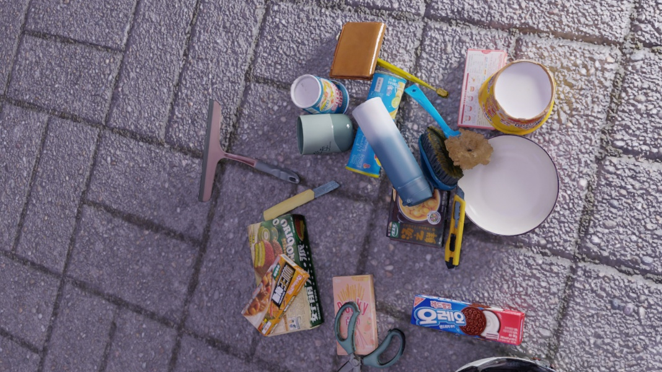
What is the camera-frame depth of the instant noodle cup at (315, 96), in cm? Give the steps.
Opposite edges: (290, 88), (348, 103)
Physical size across the line of sight: about 12.7 cm
Apparent size = sqrt((348 - 290)^2 + (103 - 88)^2) = 60 px
Focal length: about 570 px
Distance from the camera = focal length * physical size / apparent size = 570 * 12.7 / 60 = 120.7 cm
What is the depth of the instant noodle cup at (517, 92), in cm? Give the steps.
Opposite edges: (478, 97), (554, 97)
Physical size across the line of sight: about 14.0 cm
Apparent size = 554 - 478 = 76 px
Distance from the camera = focal length * physical size / apparent size = 570 * 14.0 / 76 = 105.0 cm
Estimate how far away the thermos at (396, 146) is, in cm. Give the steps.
Opposite edges: (363, 102), (421, 202)
Physical size across the line of sight: about 22.2 cm
Apparent size = sqrt((421 - 363)^2 + (202 - 102)^2) = 116 px
Distance from the camera = focal length * physical size / apparent size = 570 * 22.2 / 116 = 109.1 cm
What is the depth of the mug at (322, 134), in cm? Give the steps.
Opposite edges: (296, 134), (353, 134)
Physical size across the line of sight: about 12.0 cm
Apparent size = 353 - 296 = 57 px
Distance from the camera = focal length * physical size / apparent size = 570 * 12.0 / 57 = 120.0 cm
